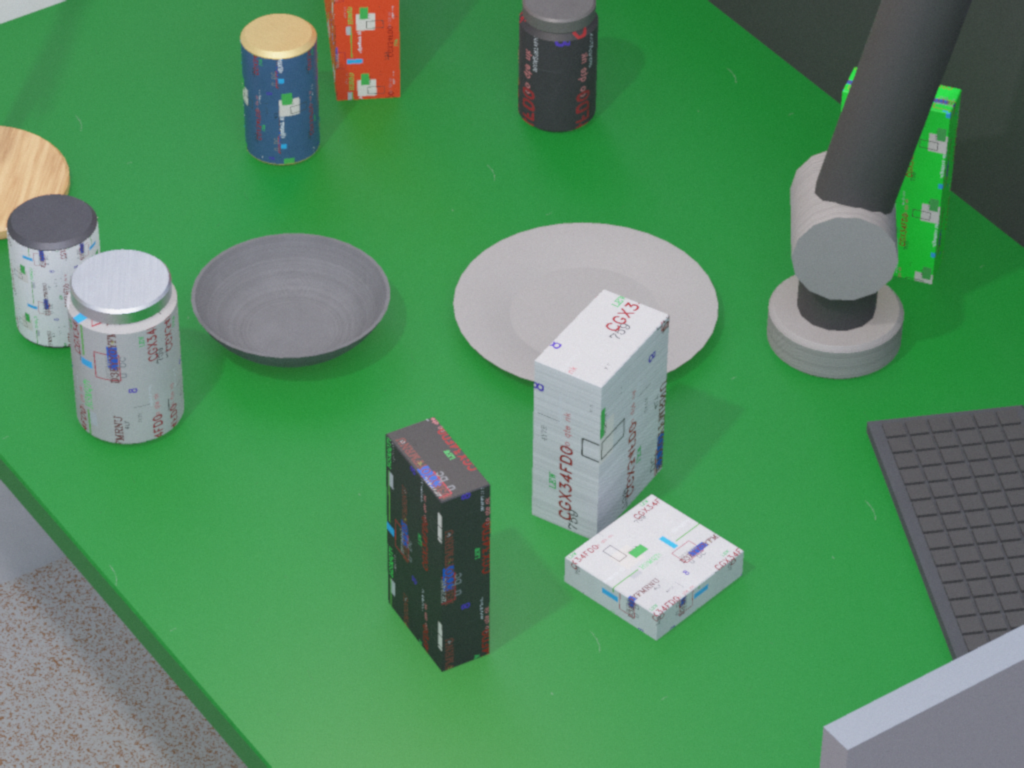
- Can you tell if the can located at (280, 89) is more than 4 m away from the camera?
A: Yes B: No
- B: No
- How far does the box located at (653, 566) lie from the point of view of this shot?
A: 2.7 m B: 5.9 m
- A: 2.7 m
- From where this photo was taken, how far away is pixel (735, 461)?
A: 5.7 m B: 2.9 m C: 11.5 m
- B: 2.9 m
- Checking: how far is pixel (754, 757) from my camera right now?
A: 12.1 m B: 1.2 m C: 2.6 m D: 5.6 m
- C: 2.6 m
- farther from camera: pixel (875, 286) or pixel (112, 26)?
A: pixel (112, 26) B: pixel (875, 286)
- A: pixel (112, 26)
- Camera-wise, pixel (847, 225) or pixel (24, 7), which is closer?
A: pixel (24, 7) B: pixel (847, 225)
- B: pixel (847, 225)
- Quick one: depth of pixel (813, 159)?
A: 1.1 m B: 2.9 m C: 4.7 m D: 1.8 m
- B: 2.9 m
